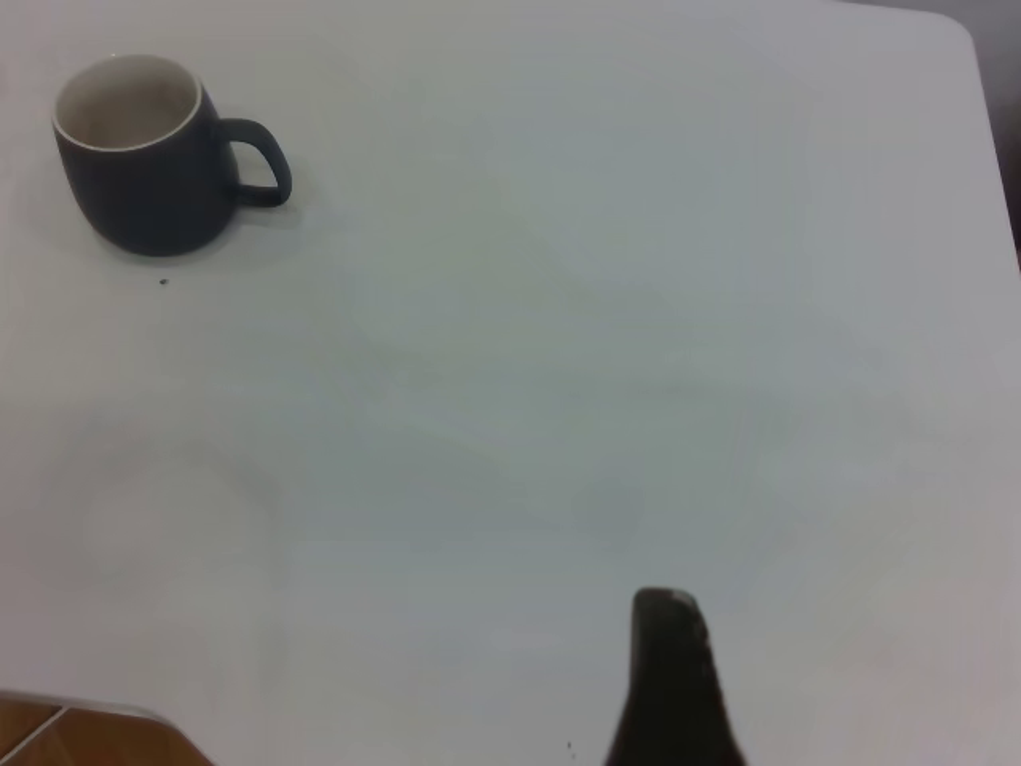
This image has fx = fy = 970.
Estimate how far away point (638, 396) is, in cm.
54.2
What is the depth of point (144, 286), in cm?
57.6
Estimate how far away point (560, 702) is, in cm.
45.4
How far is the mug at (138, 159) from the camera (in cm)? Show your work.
Actual span ≈ 9.2 cm
Endpoints: (74, 191), (221, 118)
Span in pixels = √((221 - 74)² + (191 - 118)²) = 164 px
Depth = focal length × actual span / span in pixels = 970 × 9.2 / 164 = 54.4 cm
